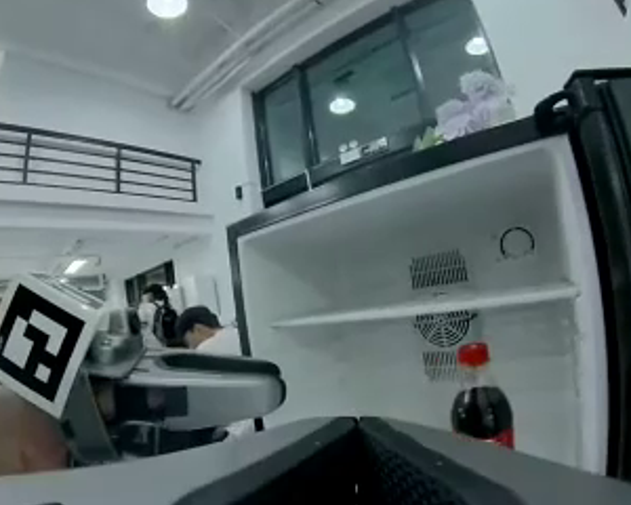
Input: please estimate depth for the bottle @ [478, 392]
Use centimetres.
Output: 26.1
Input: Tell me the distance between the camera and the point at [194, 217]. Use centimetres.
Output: 483.9
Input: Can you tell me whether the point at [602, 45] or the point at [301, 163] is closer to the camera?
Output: point at [602, 45]
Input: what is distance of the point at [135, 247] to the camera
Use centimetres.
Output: 482.7
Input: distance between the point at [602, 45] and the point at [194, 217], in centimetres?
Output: 542.2
